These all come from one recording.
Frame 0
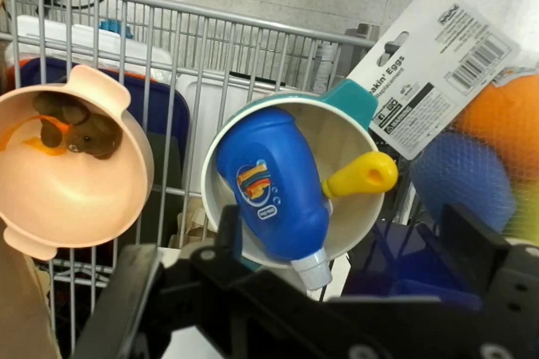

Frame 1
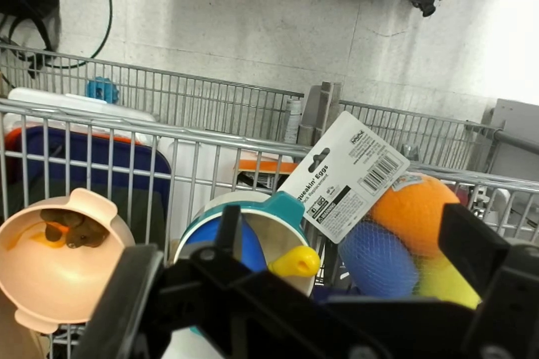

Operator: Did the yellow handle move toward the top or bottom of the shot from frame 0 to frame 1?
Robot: bottom
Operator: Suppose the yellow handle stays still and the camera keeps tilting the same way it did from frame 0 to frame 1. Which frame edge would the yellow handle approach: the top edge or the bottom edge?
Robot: the bottom edge
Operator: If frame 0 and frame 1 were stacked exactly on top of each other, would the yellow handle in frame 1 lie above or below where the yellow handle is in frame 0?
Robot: below
